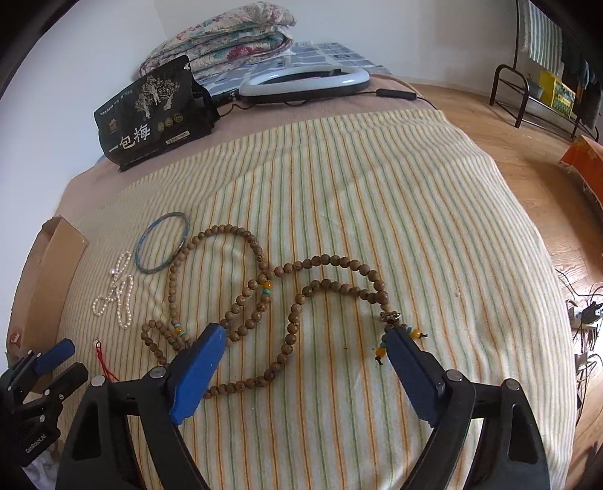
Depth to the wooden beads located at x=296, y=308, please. Depth: 13.9 centimetres.
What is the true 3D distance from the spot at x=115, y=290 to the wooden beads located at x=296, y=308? 19.2 centimetres
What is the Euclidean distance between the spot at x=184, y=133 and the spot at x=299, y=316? It's about 34.8 centimetres.
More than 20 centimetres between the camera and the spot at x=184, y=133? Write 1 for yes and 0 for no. 1
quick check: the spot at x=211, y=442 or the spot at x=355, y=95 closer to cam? It looks like the spot at x=211, y=442 is nearer.
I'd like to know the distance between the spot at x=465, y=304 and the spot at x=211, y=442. Best guess: 18.9 centimetres.
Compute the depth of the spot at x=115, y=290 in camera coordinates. Close to 17.9 centimetres.
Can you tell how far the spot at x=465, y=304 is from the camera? I'd say 12.6 centimetres.
